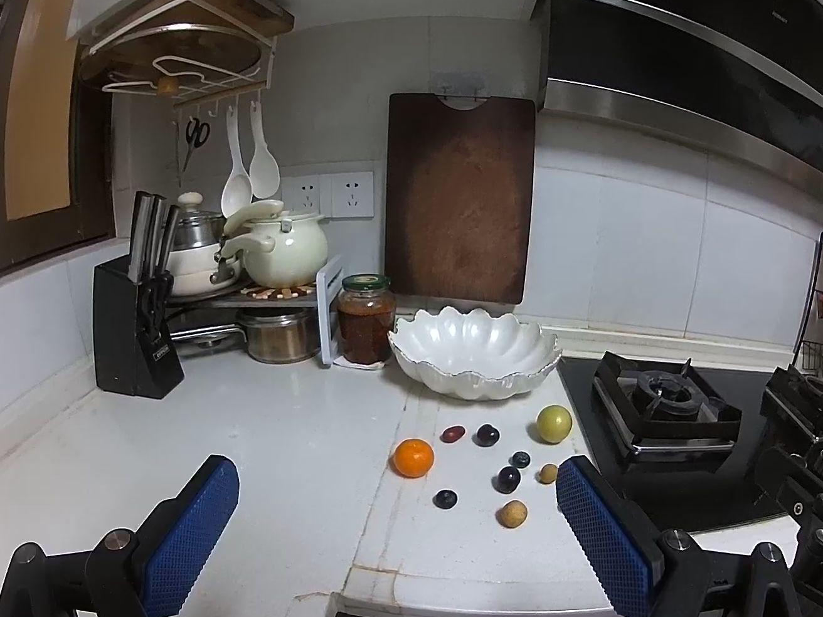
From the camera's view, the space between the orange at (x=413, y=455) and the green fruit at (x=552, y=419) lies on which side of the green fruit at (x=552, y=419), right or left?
Left.
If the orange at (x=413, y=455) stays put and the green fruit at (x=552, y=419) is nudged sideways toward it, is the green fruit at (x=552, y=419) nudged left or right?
Left.
